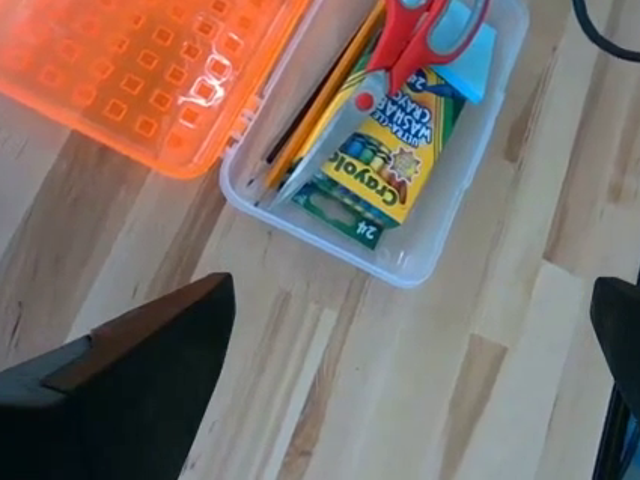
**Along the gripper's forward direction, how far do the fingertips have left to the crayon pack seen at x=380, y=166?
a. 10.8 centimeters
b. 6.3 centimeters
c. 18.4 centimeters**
c

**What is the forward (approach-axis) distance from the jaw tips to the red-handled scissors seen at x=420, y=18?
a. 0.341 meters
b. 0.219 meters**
b

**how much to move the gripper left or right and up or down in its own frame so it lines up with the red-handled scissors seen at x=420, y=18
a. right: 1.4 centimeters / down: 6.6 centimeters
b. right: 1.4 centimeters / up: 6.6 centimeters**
b

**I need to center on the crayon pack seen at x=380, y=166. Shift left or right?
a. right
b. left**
b

